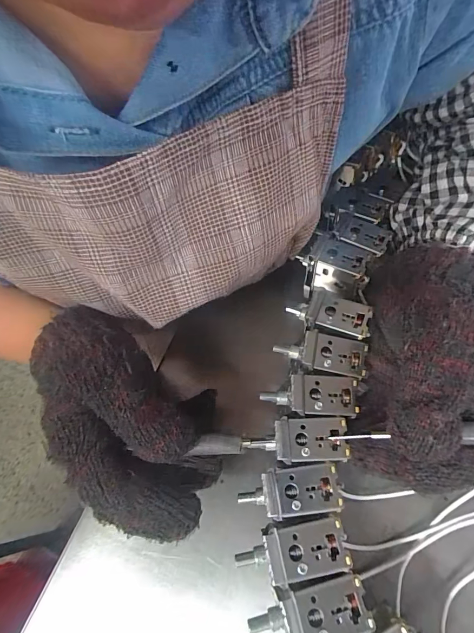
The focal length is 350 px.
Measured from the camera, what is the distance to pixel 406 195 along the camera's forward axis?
24.2 centimetres

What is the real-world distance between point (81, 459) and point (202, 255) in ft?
0.390

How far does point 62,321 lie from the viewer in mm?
214

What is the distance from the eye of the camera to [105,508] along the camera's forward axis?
168 mm

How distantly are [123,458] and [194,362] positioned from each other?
14.1 cm

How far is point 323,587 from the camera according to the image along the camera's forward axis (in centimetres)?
16.1

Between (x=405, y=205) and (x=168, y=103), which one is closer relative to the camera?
(x=168, y=103)

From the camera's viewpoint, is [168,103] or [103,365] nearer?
[168,103]

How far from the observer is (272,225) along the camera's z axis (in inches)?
7.65

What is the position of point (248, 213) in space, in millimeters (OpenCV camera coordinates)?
(6, -54, 184)

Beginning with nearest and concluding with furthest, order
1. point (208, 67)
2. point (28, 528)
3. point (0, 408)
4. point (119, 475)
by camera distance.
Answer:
1. point (208, 67)
2. point (119, 475)
3. point (28, 528)
4. point (0, 408)

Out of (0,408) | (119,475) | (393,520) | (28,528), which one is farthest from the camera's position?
(0,408)

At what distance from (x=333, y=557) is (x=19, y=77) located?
24.7 cm

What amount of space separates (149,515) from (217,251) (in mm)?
135

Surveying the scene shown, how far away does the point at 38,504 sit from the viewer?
1074 millimetres

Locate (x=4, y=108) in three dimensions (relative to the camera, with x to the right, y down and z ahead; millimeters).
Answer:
(-95, -84, 144)

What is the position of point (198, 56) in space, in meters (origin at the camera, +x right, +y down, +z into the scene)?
(-0.016, -0.108, 0.147)

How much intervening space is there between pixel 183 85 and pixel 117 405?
5.95 inches

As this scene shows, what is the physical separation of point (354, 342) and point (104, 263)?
14.7cm

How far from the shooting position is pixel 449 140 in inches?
9.38

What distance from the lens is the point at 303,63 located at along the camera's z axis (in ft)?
0.525

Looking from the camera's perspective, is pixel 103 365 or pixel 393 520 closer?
pixel 103 365

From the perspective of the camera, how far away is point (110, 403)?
0.587ft
